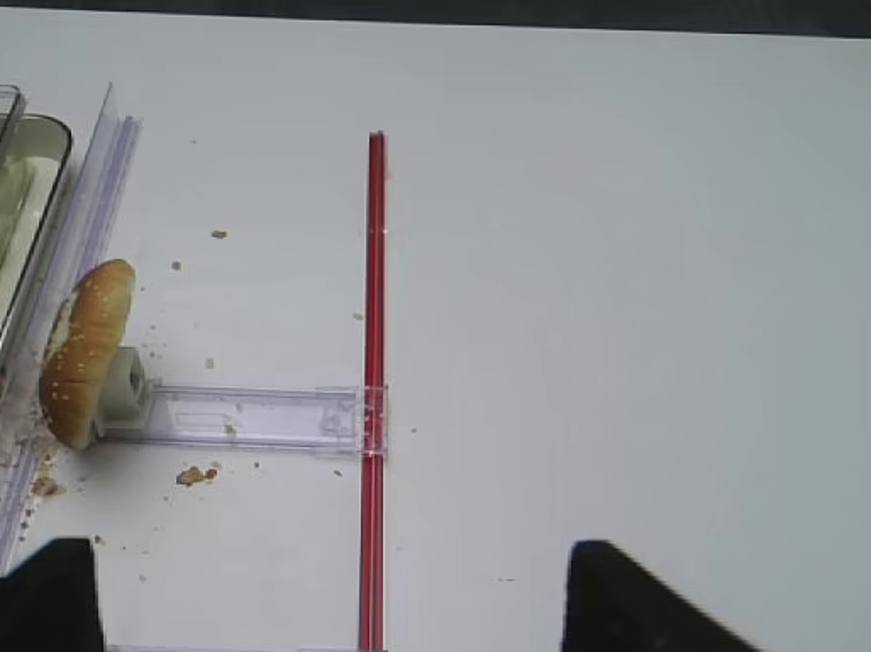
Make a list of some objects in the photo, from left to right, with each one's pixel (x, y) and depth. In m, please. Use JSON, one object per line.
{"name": "sesame seed bun", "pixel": [87, 332], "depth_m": 0.339}
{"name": "clear plastic rail", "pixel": [317, 420], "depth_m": 0.411}

